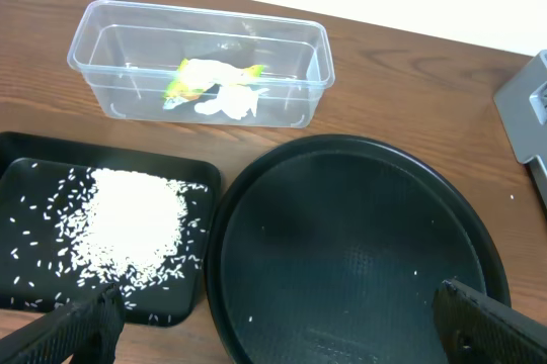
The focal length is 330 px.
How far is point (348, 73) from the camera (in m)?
0.574
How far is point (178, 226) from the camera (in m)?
0.390
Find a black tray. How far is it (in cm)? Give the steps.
Position in the image: (345, 228)
Opposite edges: (209, 249), (494, 249)
Apparent size = 494 − 209 = 285 px
True size ≈ 35.9 cm
Distance from the camera = focal length × true size ÷ apparent size = 330 × 35.9 ÷ 285 = 41.6 cm
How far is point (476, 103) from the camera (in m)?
0.586
